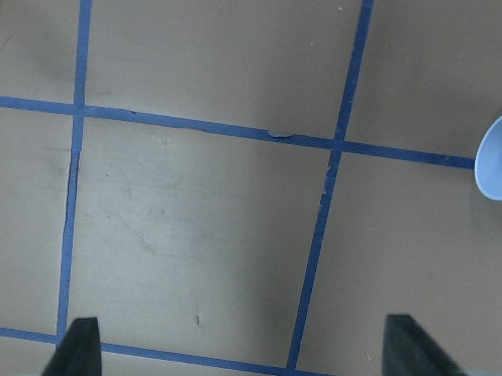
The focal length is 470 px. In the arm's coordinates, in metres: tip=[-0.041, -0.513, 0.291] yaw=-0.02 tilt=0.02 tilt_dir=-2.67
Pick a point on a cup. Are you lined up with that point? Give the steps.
Cup: at (498, 160)
Spot straight below the gripper: (232, 187)
Gap right in the image ≈ 0.238 m
Gap up in the image ≈ 0.023 m
Image right, in the arm's axes = (cos(yaw), sin(yaw)) = (cos(-0.02), sin(-0.02)) = (1.000, -0.020)
Image up, in the arm's axes = (-sin(yaw), cos(yaw)) = (0.020, 1.000)
Move = gap right × image right + gap up × image up = 0.238 × (1.000, -0.020) + 0.023 × (0.020, 1.000) = (0.238, 0.018) m
Goal = tip + move = (-0.041, -0.513) + (0.238, 0.018) = (0.197, -0.495) m
Length of the move = √(0.238² + 0.018²) = 0.239 m
Lined up (within 0.02 m)? 0.239 ≥ 0.02, so no
